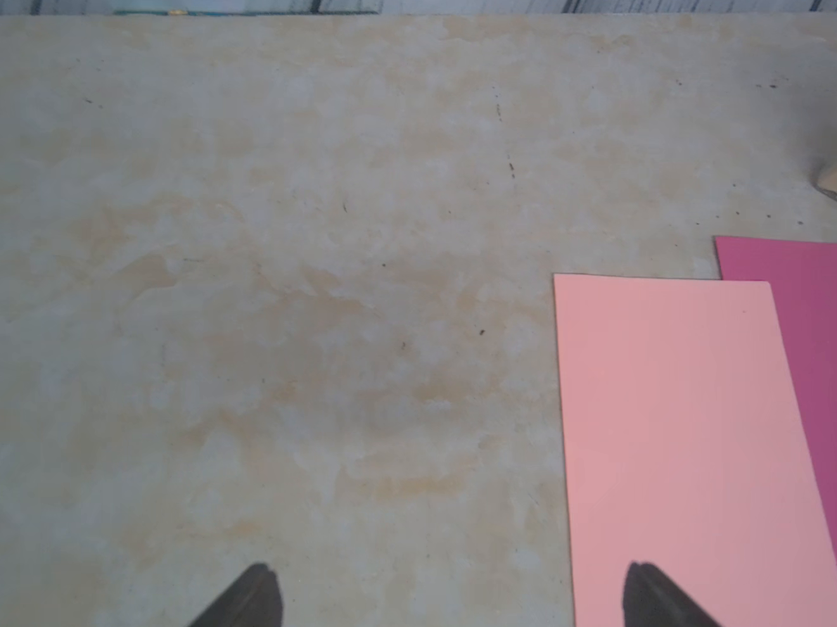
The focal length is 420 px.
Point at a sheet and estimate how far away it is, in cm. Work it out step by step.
Pixel: (689, 475)
Edge pixels: (567, 480), (810, 464)
Size in pixels = sqrt((810 - 567)^2 + (480 - 464)^2) = 244 px
Real size: about 14.5 cm
Depth = focal length * real size / size in pixels = 420 * 14.5 / 244 = 25.0 cm
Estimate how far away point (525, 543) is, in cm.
23.0
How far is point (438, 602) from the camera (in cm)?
21.9
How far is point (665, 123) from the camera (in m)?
0.328
